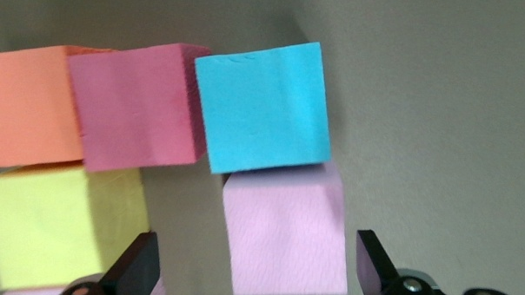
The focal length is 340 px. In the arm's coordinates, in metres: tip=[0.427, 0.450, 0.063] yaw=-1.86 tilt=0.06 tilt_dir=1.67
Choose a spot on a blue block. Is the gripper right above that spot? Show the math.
Blue block: pixel (263, 101)
Going straight down, the gripper lands at: (258, 234)
Offset right in the image ≈ 0.004 m
Offset up in the image ≈ 0.064 m
Image right, in the arm's axes = (cos(yaw), sin(yaw)) = (cos(-1.86), sin(-1.86)) = (-0.285, -0.958)
Image up, in the arm's axes = (-sin(yaw), cos(yaw)) = (0.958, -0.285)
Move = offset right × image right + offset up × image up = 0.004 × (-0.285, -0.958) + 0.064 × (0.958, -0.285) = (0.060, -0.022) m
Target = tip + move = (0.427, 0.450) + (0.060, -0.022) = (0.487, 0.428) m
Length of the move = √(0.060² + (-0.022)²) = 0.064 m
Lined up (within 0.02 m)? 0.064 ≥ 0.02, so no
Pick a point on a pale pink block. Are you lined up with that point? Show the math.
Pale pink block: pixel (284, 213)
Going straight down, the gripper lands at: (258, 234)
Offset right in the image ≈ 0.013 m
Offset up in the image ≈ 0.011 m
Image right, in the arm's axes = (cos(yaw), sin(yaw)) = (cos(-1.86), sin(-1.86)) = (-0.285, -0.958)
Image up, in the arm's axes = (-sin(yaw), cos(yaw)) = (0.958, -0.285)
Move = offset right × image right + offset up × image up = 0.013 × (-0.285, -0.958) + 0.011 × (0.958, -0.285) = (0.007, -0.016) m
Target = tip + move = (0.427, 0.450) + (0.007, -0.016) = (0.434, 0.434) m
Length of the move = √(0.007² + (-0.016)²) = 0.017 m
Lined up (within 0.02 m)? 0.017 < 0.02, so yes
